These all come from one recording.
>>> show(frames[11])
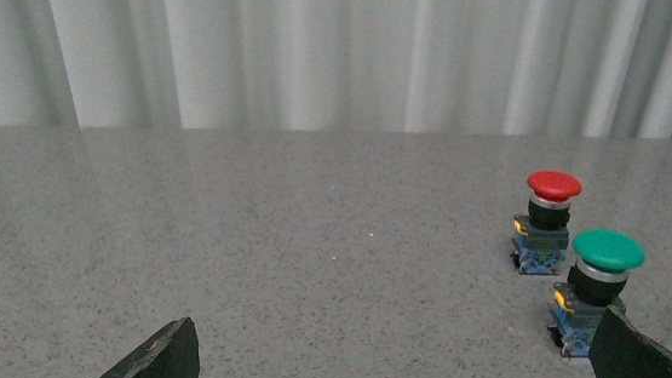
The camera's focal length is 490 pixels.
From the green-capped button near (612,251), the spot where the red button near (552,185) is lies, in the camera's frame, 0.1 inches to the left, 1.8 inches up and 3.0 inches forward.
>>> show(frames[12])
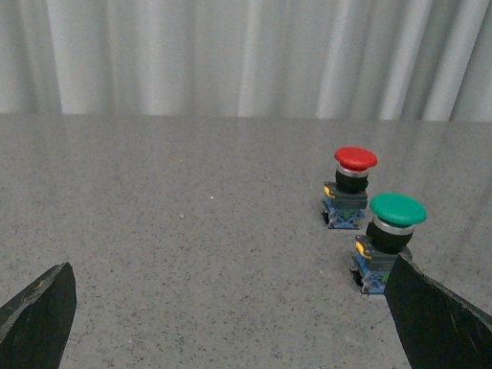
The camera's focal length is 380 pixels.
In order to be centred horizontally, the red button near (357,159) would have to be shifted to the left.
